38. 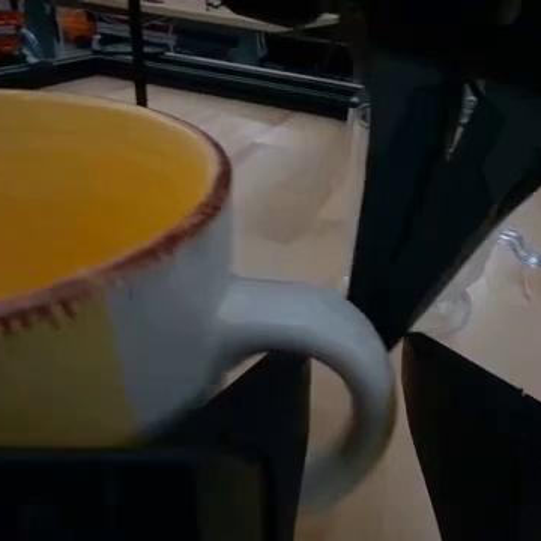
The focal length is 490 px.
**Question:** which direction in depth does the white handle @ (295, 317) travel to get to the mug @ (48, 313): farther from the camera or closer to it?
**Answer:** closer

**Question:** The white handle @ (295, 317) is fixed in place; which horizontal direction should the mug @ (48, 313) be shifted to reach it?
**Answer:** right

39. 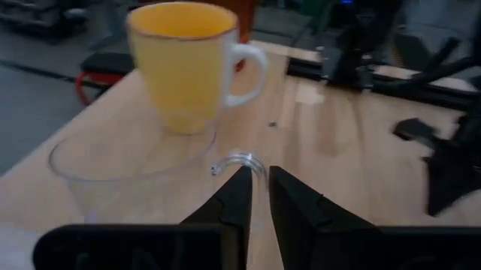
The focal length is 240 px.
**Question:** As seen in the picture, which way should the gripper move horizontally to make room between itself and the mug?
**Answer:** right

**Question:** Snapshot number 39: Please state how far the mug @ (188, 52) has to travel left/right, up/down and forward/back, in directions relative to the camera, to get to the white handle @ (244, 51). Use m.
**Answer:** right 0.040 / up 0.012 / forward 0.033

